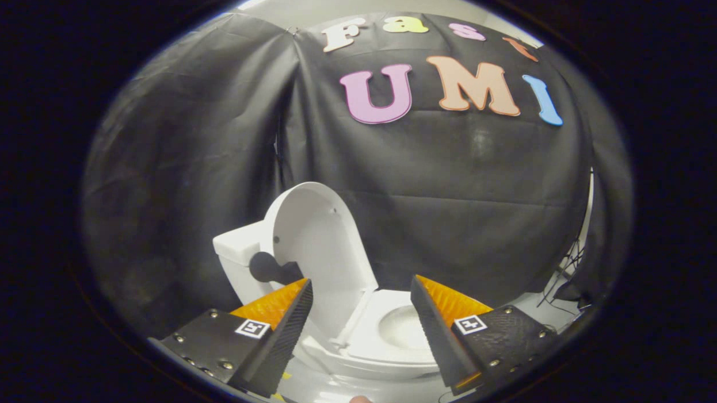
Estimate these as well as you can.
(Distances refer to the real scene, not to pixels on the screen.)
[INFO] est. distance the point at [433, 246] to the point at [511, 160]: 50 centimeters.
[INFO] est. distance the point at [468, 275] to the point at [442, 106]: 78 centimeters.
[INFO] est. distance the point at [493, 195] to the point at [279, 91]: 98 centimeters.
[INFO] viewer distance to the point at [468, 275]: 63 centimeters.
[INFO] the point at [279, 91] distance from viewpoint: 63 centimeters.
